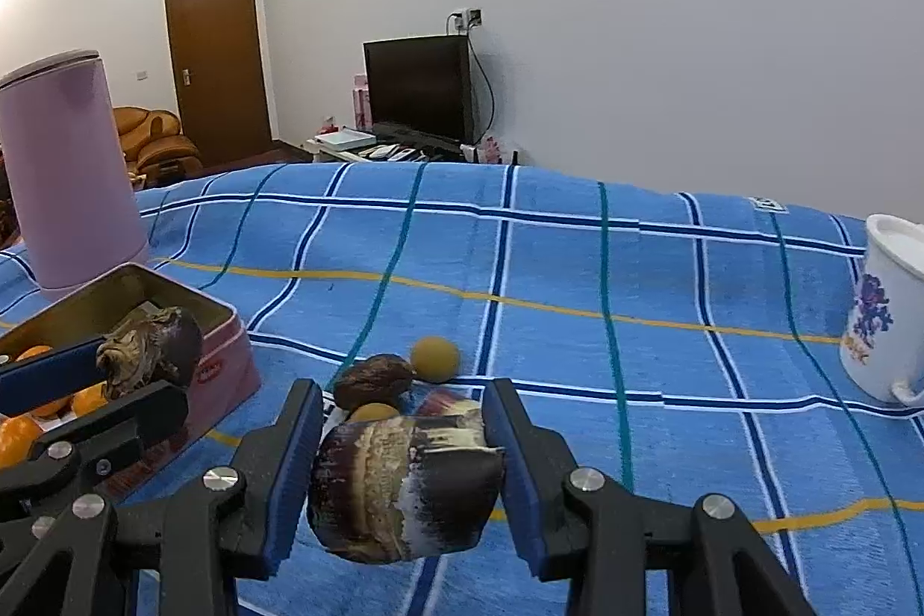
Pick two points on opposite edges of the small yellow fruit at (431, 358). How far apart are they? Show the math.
Actual size ≈ 2.8 cm
Opposite edges: (410, 356), (461, 363)
Size in the image = sqrt((461 - 410)^2 + (363 - 356)^2) = 51 px
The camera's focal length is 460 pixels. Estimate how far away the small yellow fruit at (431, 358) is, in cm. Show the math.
Distance = focal length * actual size / size in the image = 460 * 2.8 / 51 = 25.3 cm
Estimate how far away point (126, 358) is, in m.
0.130
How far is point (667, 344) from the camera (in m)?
0.249
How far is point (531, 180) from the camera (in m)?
0.357
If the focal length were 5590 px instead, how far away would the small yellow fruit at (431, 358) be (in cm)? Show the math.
Distance = focal length * actual size / size in the image = 5590 * 2.8 / 51 = 306.9 cm
